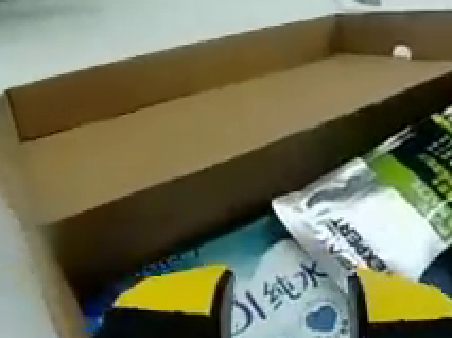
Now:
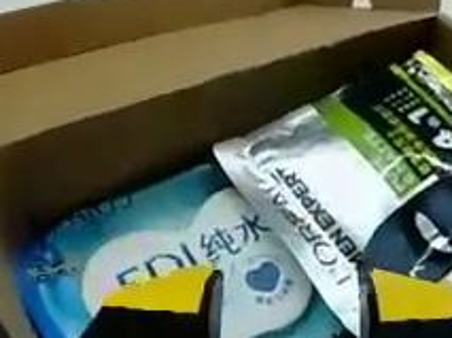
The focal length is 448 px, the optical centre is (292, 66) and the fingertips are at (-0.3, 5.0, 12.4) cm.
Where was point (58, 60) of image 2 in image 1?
[113, 118]
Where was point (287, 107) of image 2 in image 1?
[339, 160]
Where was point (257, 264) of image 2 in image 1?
[316, 307]
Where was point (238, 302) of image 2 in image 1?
out of view
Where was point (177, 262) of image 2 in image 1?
[243, 309]
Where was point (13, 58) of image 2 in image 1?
[70, 117]
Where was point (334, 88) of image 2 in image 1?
[381, 140]
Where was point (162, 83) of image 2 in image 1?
[225, 147]
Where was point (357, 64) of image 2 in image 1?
[402, 117]
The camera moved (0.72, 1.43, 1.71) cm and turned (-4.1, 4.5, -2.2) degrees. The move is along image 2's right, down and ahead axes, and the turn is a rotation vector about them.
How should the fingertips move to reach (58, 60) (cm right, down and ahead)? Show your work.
In image 1: (113, 118)
Lens distortion: too large to triangulate
Depth ≈ 28.1 cm
Right of the camera ≈ -16.3 cm
Down from the camera ≈ -0.4 cm
Offset = (right, down, depth) − fingertips = (-16.3, -0.4, 28.1) − (-0.3, 5.0, 12.4) = (-16.0, -5.4, 15.7) cm
Between the fingers? no
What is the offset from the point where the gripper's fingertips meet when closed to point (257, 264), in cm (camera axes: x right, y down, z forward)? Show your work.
In image 1: (316, 307)
Lens distortion: too large to triangulate
Depth ≈ 18.5 cm
Right of the camera ≈ -1.6 cm
Down from the camera ≈ 8.8 cm
Offset = (right, down, depth) − fingertips = (-1.6, 8.8, 18.5) − (-0.3, 5.0, 12.4) = (-1.3, 3.8, 6.1) cm
Between the fingers? no
